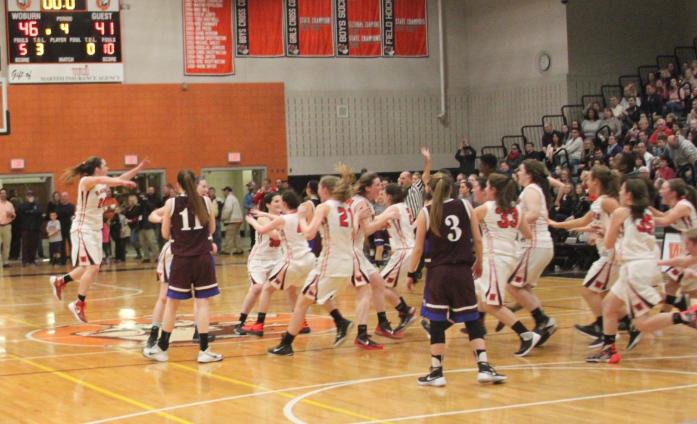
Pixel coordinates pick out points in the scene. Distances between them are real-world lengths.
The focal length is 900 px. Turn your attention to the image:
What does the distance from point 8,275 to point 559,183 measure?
13.2 m

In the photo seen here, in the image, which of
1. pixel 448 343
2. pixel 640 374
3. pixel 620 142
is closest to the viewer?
pixel 640 374

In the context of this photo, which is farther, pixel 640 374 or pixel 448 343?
pixel 448 343

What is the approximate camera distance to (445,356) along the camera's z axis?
834 centimetres

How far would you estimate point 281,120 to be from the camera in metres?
25.0

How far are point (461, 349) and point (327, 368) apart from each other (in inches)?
61.0

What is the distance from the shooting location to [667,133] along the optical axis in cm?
1781

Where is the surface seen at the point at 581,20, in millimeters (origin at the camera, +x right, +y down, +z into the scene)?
(6029, -4943, 23375)

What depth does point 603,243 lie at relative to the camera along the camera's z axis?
885 centimetres

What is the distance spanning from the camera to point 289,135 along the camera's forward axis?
82.3 feet

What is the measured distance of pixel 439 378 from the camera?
6961 millimetres

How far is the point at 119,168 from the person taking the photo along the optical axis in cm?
2342

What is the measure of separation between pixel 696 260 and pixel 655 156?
9.55 metres

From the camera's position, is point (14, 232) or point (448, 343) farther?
point (14, 232)

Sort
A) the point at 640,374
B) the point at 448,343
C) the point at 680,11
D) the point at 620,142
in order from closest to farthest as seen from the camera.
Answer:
1. the point at 640,374
2. the point at 448,343
3. the point at 620,142
4. the point at 680,11

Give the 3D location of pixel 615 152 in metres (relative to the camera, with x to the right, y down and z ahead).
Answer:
(5.41, -1.21, 18.36)

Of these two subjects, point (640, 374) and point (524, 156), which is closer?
point (640, 374)

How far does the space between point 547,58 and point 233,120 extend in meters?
8.51

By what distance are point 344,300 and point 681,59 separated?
50.3ft

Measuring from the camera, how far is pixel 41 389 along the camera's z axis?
729 centimetres

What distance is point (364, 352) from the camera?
8.71m

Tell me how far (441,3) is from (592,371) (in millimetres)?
20056

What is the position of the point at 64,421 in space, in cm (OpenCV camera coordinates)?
(-194, 143, 617)
